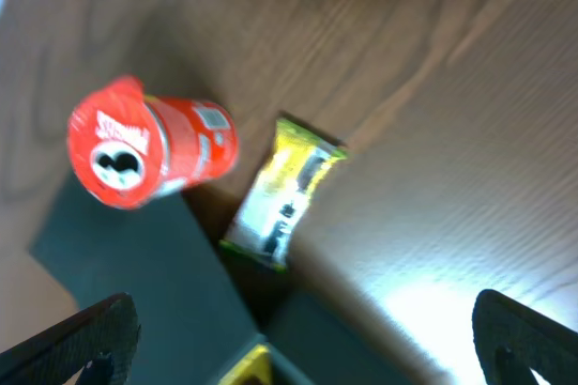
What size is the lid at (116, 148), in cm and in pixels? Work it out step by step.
Physical span ≈ 7.0 cm
Opposite edges: (93, 93), (140, 203)
Span in pixels = √((140 − 93)² + (203 − 93)²) = 120 px
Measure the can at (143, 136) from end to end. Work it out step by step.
Physical span ≈ 11.3 cm
Opposite edges: (72, 163), (221, 107)
Span in pixels = √((221 − 72)² + (163 − 107)²) = 159 px
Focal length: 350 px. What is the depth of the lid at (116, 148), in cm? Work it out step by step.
Depth = focal length × physical span / span in pixels = 350 × 7.0 / 120 = 20.4 cm
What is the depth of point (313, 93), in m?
0.267
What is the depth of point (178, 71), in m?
0.295
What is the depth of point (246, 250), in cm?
29.2
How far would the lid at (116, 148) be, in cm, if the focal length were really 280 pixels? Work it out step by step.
Depth = focal length × physical span / span in pixels = 280 × 7.0 / 120 = 16.3 cm
